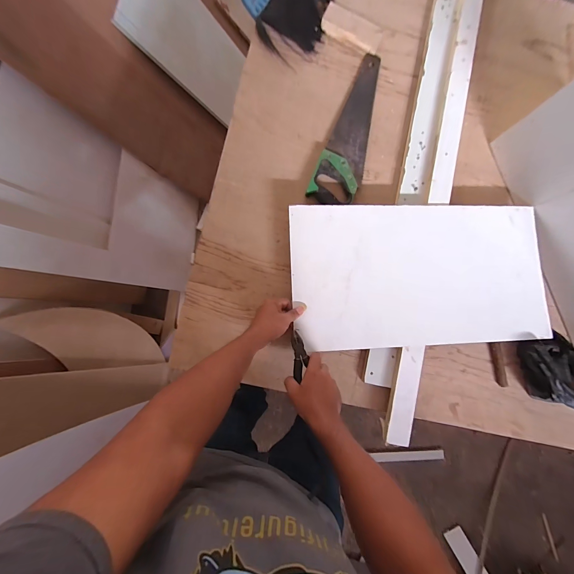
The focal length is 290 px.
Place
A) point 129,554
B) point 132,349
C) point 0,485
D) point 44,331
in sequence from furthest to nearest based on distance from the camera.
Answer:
point 132,349, point 44,331, point 0,485, point 129,554

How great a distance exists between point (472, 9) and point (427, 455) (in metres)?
1.638

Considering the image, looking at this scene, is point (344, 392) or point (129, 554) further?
point (344, 392)

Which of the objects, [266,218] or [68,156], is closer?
[266,218]

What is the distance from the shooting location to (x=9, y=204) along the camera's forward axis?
0.766m

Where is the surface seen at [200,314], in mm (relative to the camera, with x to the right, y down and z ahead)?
(-196, 61, 647)

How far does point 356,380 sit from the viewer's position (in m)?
0.668

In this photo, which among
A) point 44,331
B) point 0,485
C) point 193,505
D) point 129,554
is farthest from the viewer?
point 44,331

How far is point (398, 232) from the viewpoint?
26.36 inches

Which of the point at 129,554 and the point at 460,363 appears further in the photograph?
the point at 460,363

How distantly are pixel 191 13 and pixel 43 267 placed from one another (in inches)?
42.74

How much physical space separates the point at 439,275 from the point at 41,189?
1101 mm

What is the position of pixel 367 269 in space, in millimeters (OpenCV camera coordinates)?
(184, -41, 656)

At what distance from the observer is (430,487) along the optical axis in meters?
1.333

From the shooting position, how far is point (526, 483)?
1.299 metres

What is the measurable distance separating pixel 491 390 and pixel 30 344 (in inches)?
51.42

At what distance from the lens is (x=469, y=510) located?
1.301 metres

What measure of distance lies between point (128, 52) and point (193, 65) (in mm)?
279

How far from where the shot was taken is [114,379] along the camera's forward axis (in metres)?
1.042

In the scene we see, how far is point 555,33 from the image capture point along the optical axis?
77.2 cm

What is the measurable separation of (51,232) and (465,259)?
1.154 metres

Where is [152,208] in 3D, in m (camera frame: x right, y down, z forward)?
(-0.512, -0.298, 1.085)

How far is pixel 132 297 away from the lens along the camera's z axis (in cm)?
124.8
